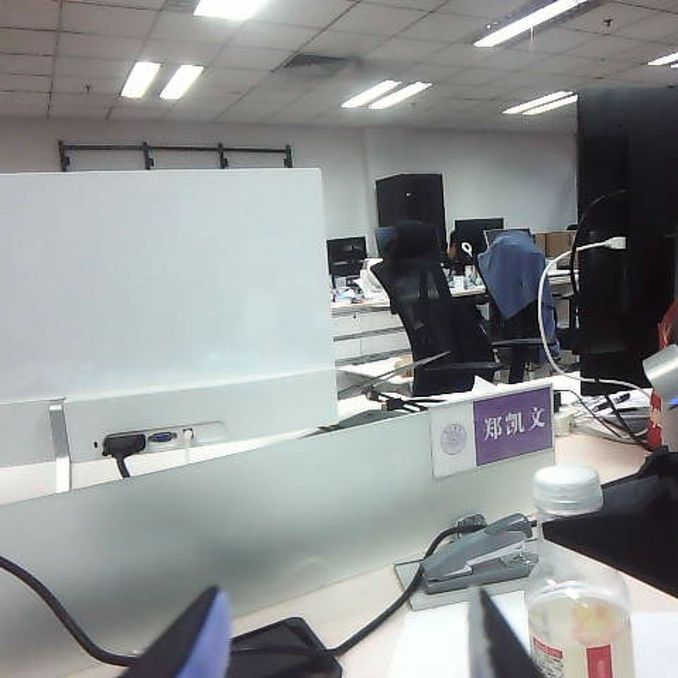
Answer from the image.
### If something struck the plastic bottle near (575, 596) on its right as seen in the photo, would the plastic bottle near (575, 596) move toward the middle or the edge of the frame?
the middle

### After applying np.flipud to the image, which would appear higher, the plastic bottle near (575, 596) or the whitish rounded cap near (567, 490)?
the plastic bottle

